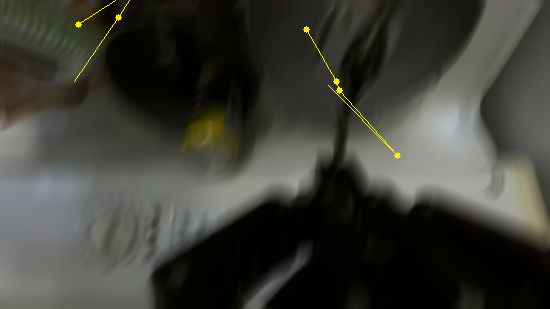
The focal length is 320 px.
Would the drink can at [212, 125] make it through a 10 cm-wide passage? Yes.
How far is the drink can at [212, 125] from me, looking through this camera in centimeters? The distance from the camera to the drink can at [212, 125] comes out to 31.5 cm.
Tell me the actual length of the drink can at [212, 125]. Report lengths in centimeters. In real life, the drink can at [212, 125] is about 12.4 cm long.
